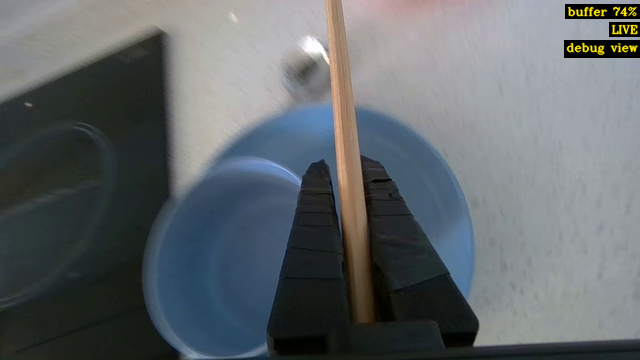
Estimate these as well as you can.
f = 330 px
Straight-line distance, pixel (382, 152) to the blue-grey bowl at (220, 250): 5.3 inches.
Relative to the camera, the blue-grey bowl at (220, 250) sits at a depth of 9.2 inches.
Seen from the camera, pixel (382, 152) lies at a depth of 9.2 inches.
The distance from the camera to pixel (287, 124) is 9.9 inches.
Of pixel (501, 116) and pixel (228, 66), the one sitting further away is pixel (228, 66).
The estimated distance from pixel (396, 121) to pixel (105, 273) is 10.3 inches.
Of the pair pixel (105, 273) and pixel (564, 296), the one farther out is pixel (105, 273).
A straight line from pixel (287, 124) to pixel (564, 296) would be 8.1 inches long.
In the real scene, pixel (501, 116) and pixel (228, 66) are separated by 10.2 inches, point to point.
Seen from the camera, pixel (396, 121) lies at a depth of 8.7 inches.
